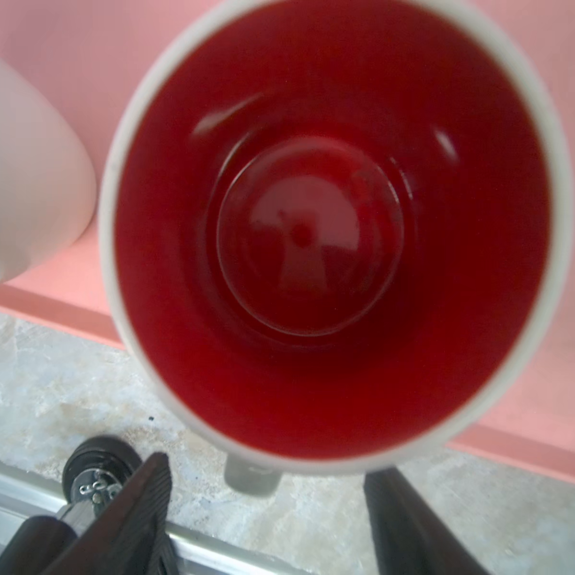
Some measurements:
Question: Lining up with the red-lined cup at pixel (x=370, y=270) — what's the left/right and up/down move for the gripper?
Answer: Right by 4.3 cm, up by 3.5 cm.

Question: would 3 cm of forward travel leave the gripper short of the red-lined cup
Answer yes or no.
Answer: Yes.

